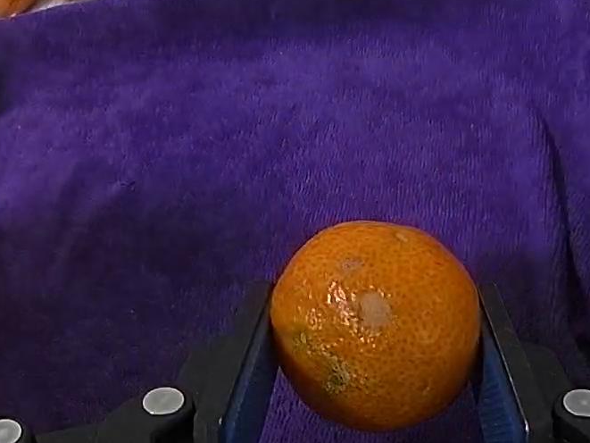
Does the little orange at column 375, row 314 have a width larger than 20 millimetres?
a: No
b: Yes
b: Yes
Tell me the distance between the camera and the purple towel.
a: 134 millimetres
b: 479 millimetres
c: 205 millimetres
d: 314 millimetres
c: 205 millimetres
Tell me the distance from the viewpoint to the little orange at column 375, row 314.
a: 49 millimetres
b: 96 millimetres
b: 96 millimetres
